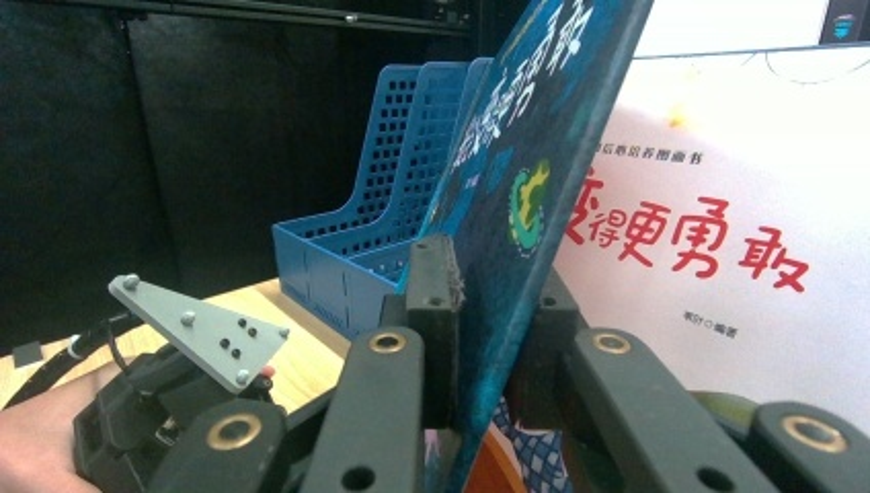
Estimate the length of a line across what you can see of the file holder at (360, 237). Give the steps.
Actual span ≈ 35.3 cm
Edges: (305, 307), (455, 61)
Span in pixels = √((455 − 305)² + (307 − 61)²) = 288 px
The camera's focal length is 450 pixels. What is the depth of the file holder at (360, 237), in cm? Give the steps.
Depth = focal length × actual span ÷ span in pixels = 450 × 35.3 ÷ 288 = 55.2 cm
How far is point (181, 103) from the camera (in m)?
1.084
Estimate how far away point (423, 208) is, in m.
0.583
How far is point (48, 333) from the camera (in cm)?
99.7
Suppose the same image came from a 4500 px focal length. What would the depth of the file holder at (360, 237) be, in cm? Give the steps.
Depth = focal length × actual span ÷ span in pixels = 4500 × 35.3 ÷ 288 = 551.6 cm
